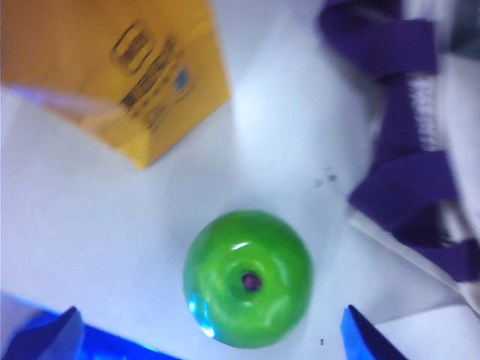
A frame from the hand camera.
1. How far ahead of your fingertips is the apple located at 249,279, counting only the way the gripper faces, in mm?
about 66 mm
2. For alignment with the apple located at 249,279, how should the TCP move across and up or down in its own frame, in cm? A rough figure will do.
right 1 cm, down 6 cm
